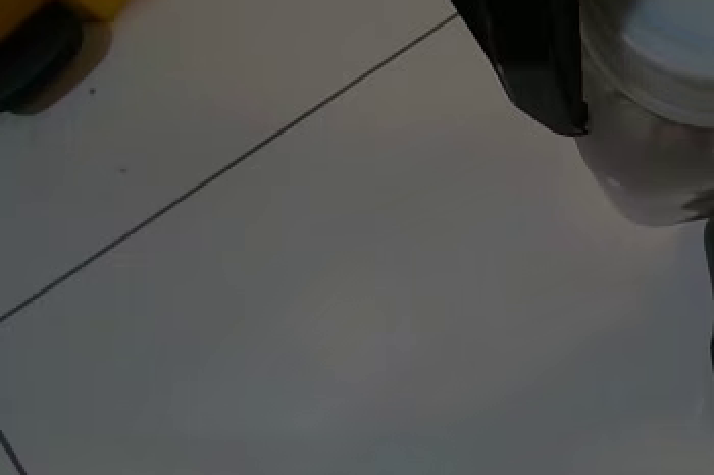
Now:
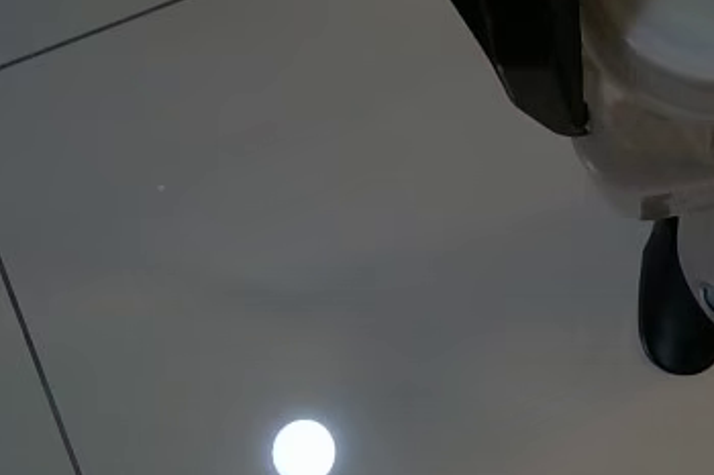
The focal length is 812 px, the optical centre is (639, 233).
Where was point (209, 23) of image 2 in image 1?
[215, 216]
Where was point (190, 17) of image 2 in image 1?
[195, 214]
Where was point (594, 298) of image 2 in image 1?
[673, 409]
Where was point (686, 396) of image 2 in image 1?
out of view
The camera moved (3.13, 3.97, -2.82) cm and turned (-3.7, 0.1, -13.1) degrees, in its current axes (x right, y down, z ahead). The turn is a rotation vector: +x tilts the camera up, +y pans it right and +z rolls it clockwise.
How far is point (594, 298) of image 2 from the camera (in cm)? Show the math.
In image 1: (673, 409)
Lens distortion: small
With the camera's turn undone = (673, 409) rotated by (3.7, -0.1, 13.1) degrees = (637, 358)
Parallax in y = 358 − 298 = 60 px
Pixels from centre = 358 − 233 = 125 px
Depth = (focal length × move down − pixels from centre × move ahead) ÷ parallax = (812 × 3.97 − 125 × (-2.82)) ÷ 60 = (3223.64 − (-352.5)) ÷ 60 = 3576.14 ÷ 60 = 59.6 cm
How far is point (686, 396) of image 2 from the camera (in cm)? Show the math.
In image 1: out of view, so can't triangulate
Depth by eye ≈ 59.0 cm
